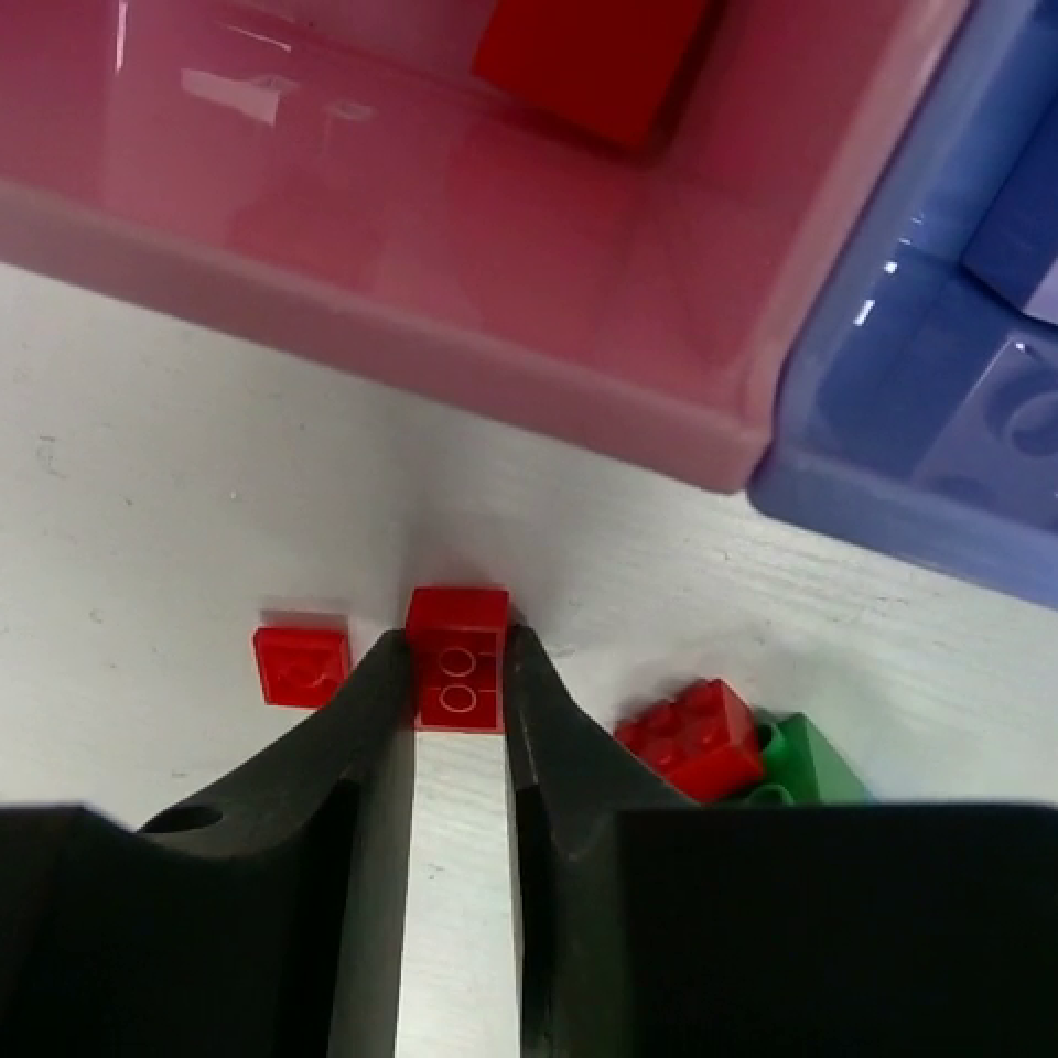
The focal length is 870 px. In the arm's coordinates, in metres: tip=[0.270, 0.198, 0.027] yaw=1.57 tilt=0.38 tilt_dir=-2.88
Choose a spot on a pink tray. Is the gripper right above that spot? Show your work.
Pink tray: pixel (292, 175)
Going straight down, the gripper lands at: (463, 647)
Gap right in the picture ~ -0.001 m
Gap up in the picture ~ 0.082 m
Picture right, in the arm's axes = (cos(yaw), sin(yaw)) = (cos(1.57), sin(1.57)) = (0.001, 1.000)
Picture up, in the arm's axes = (-sin(yaw), cos(yaw)) = (-1.000, 0.001)
Move = gap right * picture right + gap up * picture up = -0.001 * (0.001, 1.000) + 0.082 * (-1.000, 0.001) = (-0.082, -0.001) m
Target = tip + move = (0.270, 0.198) + (-0.082, -0.001) = (0.188, 0.197) m
Length of the move = sqrt((-0.082)**2 + (-0.001)**2) = 0.082 m
Lined up (within 0.02 m)? 0.082 >= 0.02, so no
